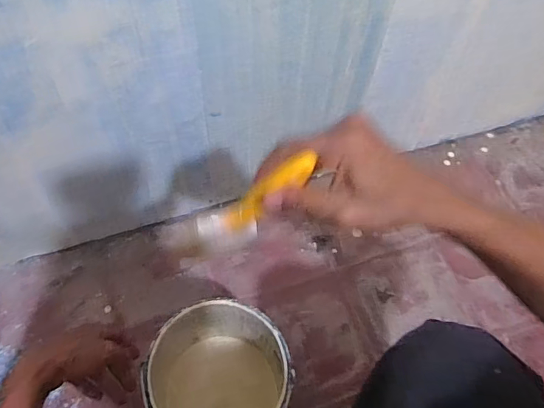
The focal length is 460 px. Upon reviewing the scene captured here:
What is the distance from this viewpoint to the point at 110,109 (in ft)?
2.027

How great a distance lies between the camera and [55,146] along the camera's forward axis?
0.642 metres

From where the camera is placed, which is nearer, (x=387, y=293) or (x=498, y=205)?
(x=387, y=293)

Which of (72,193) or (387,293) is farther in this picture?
(387,293)

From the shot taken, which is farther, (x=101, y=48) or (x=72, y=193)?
(x=72, y=193)

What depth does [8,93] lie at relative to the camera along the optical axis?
0.539 metres

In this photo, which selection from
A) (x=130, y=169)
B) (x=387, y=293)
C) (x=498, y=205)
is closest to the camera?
(x=130, y=169)

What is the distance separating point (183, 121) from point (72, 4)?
24.5 cm

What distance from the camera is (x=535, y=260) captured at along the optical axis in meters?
0.364

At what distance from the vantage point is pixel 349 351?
785 mm

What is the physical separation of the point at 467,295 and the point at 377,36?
47.4 centimetres

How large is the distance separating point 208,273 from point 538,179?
694 mm

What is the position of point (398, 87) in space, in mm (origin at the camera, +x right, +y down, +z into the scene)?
(215, -201, 798)

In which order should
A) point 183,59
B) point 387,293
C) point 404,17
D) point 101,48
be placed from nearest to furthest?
1. point 101,48
2. point 183,59
3. point 404,17
4. point 387,293

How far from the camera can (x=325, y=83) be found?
728mm

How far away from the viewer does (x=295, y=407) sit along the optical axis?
72.4 cm

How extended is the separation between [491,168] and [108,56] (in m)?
0.801

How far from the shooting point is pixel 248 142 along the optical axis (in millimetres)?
791

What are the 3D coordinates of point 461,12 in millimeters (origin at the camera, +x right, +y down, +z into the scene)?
(285, -289, 701)

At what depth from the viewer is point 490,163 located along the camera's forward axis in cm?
100.2

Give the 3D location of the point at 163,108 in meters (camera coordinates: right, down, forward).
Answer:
(-0.157, -0.137, 0.651)

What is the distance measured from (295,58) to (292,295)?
403 mm

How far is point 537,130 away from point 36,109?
1.008m
